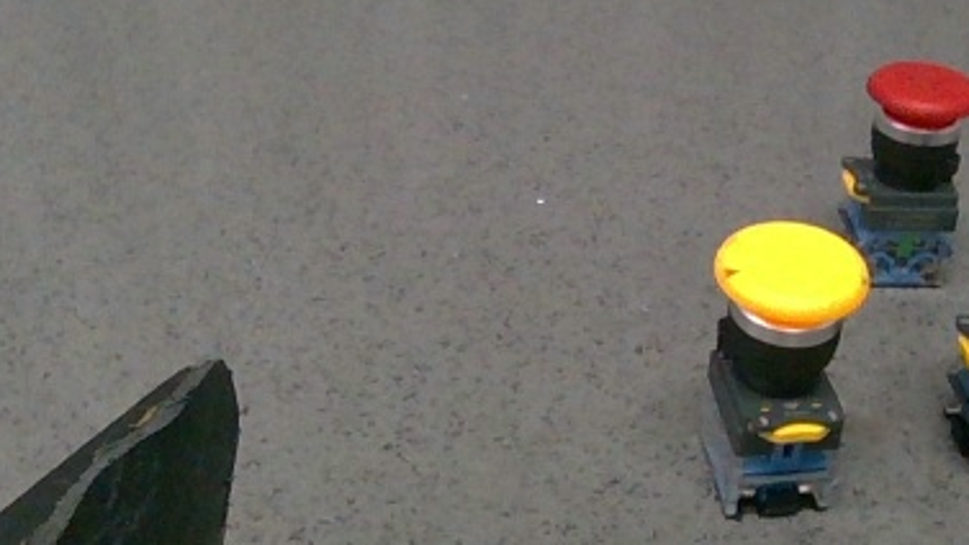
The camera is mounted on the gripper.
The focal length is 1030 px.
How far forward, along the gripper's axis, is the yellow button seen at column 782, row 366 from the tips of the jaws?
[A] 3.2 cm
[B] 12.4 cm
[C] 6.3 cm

B

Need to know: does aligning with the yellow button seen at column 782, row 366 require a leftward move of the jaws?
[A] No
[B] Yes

A

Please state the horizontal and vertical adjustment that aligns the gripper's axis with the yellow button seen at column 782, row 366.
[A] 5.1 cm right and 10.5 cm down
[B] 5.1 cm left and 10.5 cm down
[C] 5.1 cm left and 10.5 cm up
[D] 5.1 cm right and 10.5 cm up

A

